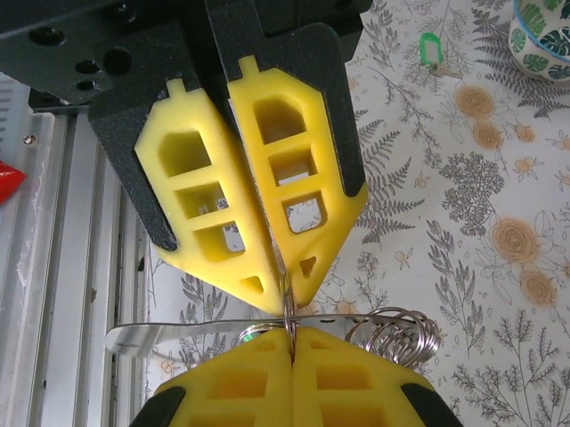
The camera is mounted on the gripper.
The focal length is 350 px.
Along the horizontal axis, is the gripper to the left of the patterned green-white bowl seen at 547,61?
yes

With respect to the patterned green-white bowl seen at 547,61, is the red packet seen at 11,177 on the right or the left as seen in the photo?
left

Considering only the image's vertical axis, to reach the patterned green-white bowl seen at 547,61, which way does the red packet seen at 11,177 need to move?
up

